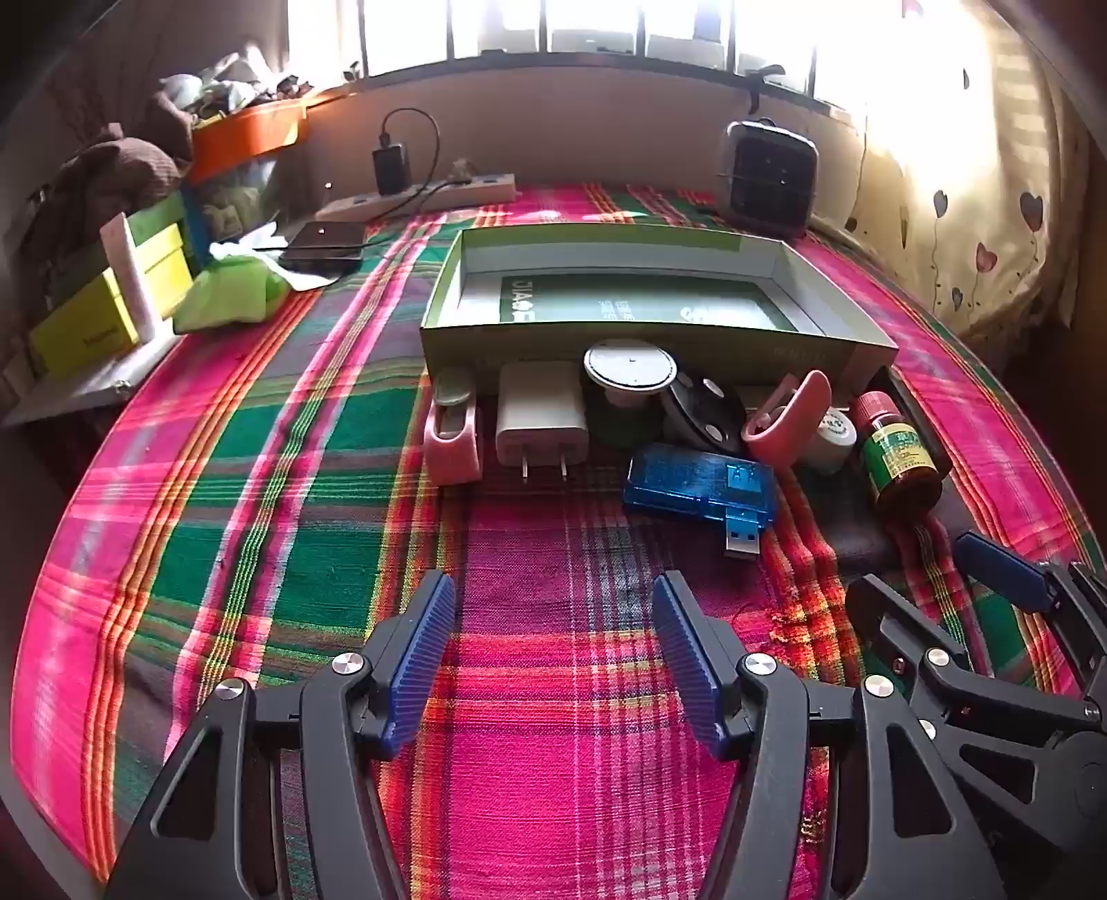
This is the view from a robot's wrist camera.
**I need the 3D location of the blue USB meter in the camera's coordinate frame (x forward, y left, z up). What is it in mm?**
(136, -49, -5)

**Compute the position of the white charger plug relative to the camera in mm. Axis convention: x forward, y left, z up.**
(147, 4, 16)

